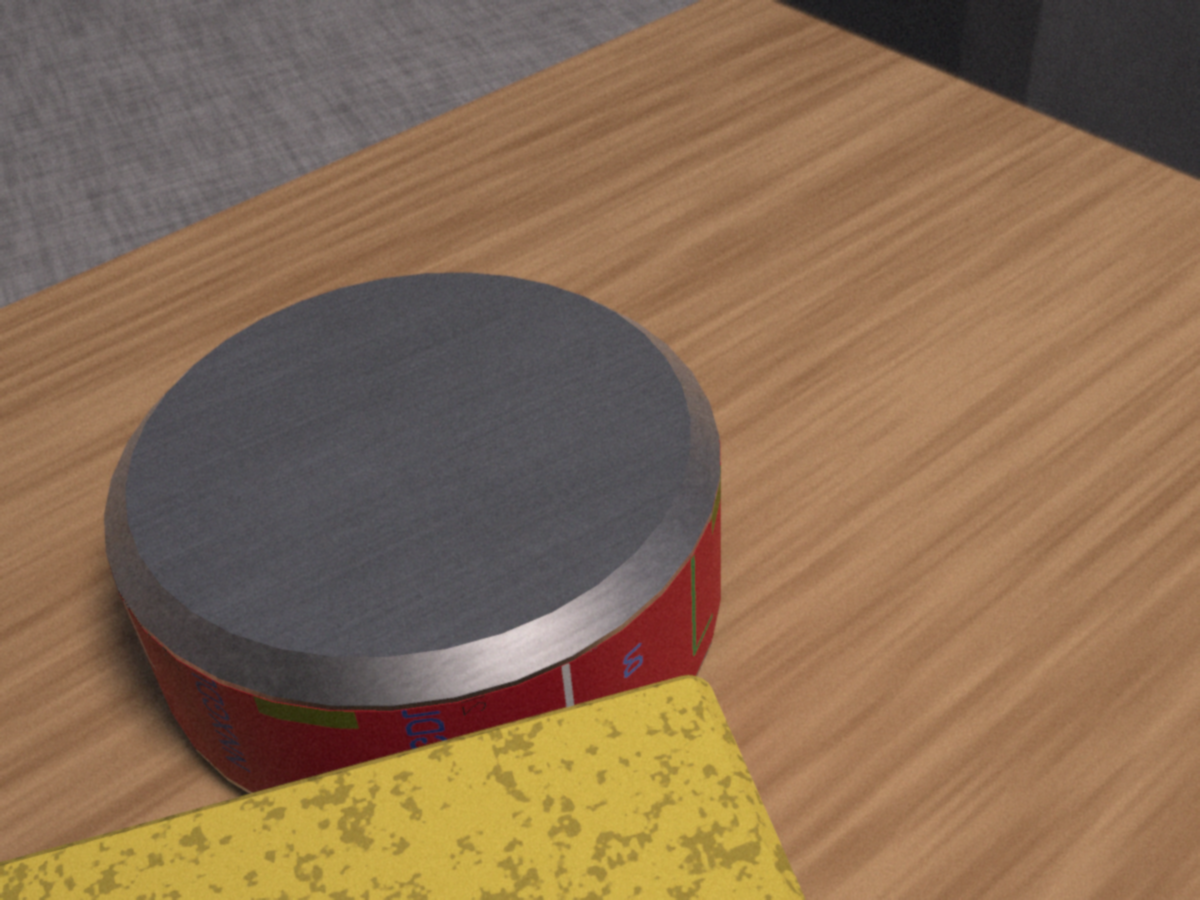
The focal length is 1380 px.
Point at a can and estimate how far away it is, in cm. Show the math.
Position in the image: (416, 522)
Endpoints: (117, 587), (716, 429)
Size in the image = √((716 - 117)² + (587 - 429)²) = 619 px
Real size ≈ 8.2 cm
Distance from the camera = focal length × real size / size in the image = 1380 × 8.2 / 619 = 18.3 cm
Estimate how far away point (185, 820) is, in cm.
14.8
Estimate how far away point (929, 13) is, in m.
2.233
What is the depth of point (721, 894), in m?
0.138
